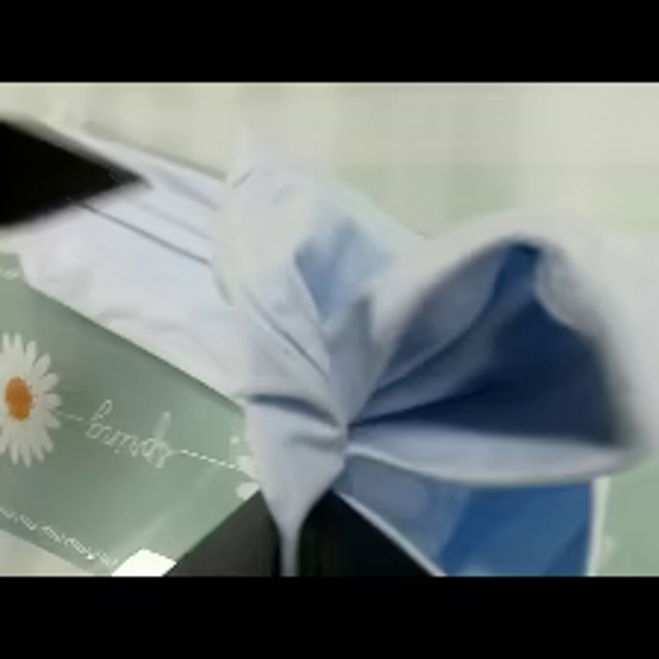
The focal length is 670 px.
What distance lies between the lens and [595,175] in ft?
1.115

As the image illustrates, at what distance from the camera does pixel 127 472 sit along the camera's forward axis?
542mm

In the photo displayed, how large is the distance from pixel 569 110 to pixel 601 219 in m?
0.058

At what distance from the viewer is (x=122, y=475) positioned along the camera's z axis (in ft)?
1.790

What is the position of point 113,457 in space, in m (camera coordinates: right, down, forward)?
(-0.141, 0.074, 0.551)

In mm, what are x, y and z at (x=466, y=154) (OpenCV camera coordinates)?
(100, -118, 375)

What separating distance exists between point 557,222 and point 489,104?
0.247 feet

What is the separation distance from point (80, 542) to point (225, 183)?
0.328 m

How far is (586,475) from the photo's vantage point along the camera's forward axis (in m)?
0.350

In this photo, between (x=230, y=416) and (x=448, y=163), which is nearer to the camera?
(x=448, y=163)

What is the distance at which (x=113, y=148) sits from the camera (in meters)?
0.523

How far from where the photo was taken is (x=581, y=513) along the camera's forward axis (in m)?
0.351

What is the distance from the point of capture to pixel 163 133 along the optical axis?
1.628 feet

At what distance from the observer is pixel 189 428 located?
502 millimetres

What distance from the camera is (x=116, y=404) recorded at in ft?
1.787

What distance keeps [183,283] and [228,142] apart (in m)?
0.104

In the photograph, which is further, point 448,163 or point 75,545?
point 75,545

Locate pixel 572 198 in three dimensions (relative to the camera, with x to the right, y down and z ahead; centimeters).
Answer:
(14.7, -8.6, 34.7)

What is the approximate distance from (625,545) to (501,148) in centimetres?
21.6

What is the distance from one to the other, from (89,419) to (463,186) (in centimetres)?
35.3

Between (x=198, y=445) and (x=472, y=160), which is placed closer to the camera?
(x=472, y=160)
